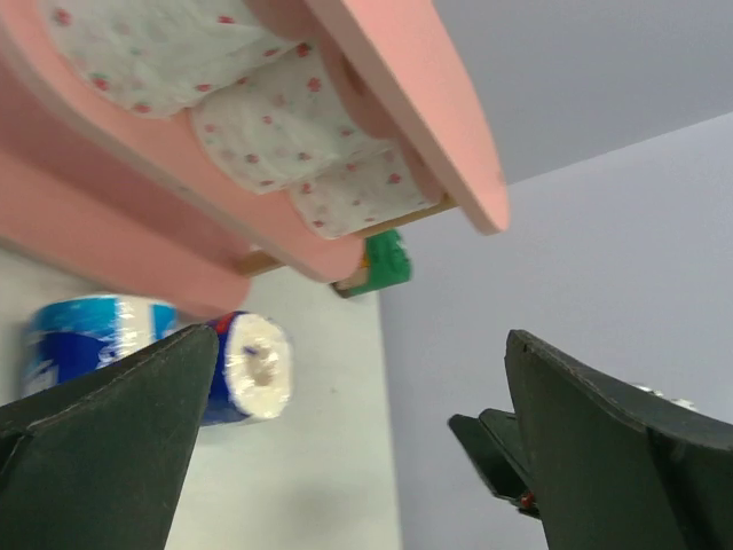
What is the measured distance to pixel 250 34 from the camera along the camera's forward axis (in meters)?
0.264

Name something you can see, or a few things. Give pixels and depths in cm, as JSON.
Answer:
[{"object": "shelf", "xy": [474, 189], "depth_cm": 36.9}]

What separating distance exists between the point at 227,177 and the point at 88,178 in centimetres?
17.8

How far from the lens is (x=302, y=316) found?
76.6cm

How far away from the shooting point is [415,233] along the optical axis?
3.494 feet

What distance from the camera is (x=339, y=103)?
0.325 metres

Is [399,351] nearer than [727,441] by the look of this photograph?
No

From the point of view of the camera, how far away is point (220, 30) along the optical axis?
26.1 cm

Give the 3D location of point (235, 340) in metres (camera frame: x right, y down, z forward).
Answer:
(-0.122, 0.061, 0.462)

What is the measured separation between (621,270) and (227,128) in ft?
2.371

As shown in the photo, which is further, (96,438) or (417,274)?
(417,274)

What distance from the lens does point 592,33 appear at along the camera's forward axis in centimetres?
65.6

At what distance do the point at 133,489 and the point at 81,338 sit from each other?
0.306 metres

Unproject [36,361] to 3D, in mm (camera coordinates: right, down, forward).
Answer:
(-246, 64, 369)

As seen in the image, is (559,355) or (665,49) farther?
(665,49)

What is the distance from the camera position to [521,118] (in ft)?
2.639

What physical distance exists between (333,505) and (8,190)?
1.832 feet

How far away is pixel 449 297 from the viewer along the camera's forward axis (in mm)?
975
